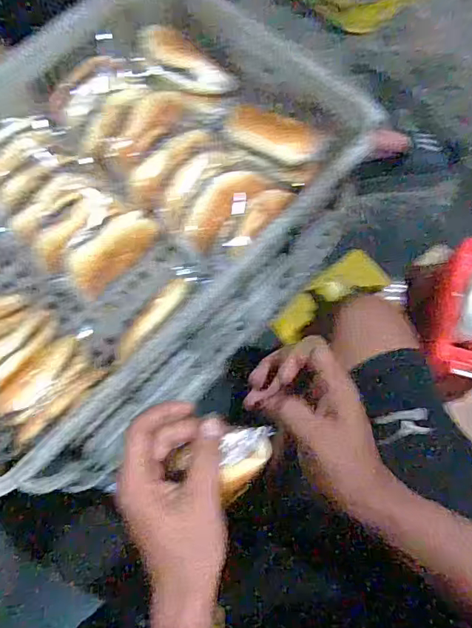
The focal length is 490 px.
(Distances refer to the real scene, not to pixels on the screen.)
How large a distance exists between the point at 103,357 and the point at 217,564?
13.78 inches

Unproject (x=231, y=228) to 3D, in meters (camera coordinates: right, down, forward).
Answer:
(-0.005, -0.111, 0.643)

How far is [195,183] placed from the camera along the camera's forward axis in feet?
2.101

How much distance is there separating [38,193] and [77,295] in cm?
13.9

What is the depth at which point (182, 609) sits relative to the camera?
32.9 cm

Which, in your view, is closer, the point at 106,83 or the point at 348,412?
the point at 348,412

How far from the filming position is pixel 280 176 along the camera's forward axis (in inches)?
25.40

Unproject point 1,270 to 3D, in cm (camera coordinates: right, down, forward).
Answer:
(-32.1, -5.9, 67.4)

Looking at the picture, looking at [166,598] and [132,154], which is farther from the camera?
[132,154]

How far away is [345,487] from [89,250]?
0.433 metres

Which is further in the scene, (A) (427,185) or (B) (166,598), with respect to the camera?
(A) (427,185)

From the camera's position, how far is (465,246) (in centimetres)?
64.8

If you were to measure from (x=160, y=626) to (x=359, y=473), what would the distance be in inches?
6.62

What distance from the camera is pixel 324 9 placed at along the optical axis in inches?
44.38

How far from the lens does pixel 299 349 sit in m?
0.374

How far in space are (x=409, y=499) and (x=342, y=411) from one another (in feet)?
0.260

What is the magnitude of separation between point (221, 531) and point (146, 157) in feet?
1.663

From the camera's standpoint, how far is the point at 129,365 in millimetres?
545

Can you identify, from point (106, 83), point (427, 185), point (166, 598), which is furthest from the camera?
point (427, 185)

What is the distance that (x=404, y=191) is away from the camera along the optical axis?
1087 millimetres

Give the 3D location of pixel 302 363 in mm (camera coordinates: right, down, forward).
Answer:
(50, 37, 367)

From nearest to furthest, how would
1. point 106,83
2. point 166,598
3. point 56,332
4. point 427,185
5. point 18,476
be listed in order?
point 166,598, point 18,476, point 56,332, point 106,83, point 427,185

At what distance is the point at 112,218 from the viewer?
63.3 centimetres
